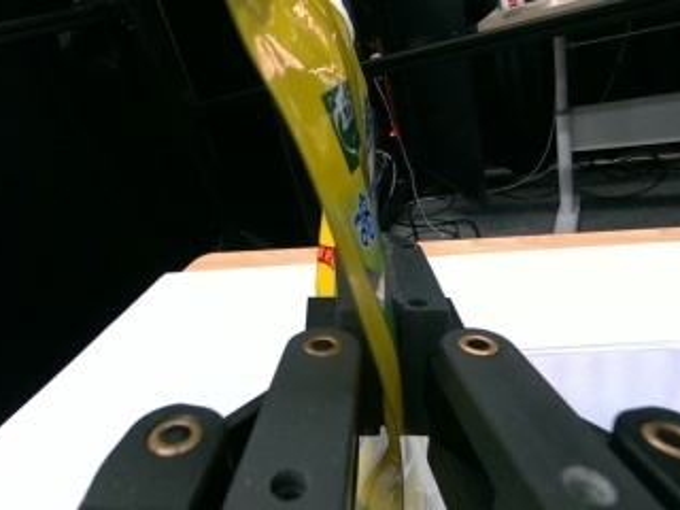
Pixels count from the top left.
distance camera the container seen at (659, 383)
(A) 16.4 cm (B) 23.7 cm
B
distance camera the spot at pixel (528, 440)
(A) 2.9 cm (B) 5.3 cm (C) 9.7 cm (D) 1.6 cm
B
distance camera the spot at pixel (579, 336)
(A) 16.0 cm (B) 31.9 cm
B
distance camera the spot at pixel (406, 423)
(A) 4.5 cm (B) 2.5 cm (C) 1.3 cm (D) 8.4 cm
D
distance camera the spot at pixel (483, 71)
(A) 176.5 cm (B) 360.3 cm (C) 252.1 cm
A
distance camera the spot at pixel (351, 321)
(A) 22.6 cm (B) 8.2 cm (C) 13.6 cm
B
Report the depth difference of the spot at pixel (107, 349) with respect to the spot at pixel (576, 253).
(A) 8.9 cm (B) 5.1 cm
A
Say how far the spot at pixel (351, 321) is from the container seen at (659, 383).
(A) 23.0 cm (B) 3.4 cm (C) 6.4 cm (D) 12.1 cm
A
